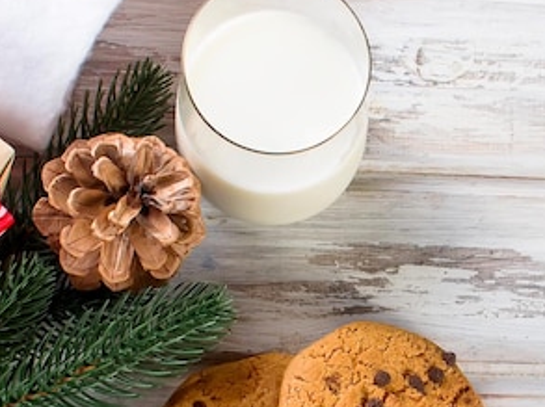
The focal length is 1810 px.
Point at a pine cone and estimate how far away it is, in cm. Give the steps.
Pixel: (119, 210)
Opposite edges: (38, 201), (203, 222)
Size in the image = sqrt((203 - 38)^2 + (222 - 201)^2) = 166 px
Physical size ≈ 5.4 cm
Depth = focal length * physical size / size in the image = 1810 * 5.4 / 166 = 58.9 cm
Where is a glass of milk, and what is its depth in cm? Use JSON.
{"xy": [274, 97], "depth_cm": 62.1}
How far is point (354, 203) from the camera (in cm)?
67.9
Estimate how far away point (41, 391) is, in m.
0.587
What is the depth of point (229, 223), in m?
0.671
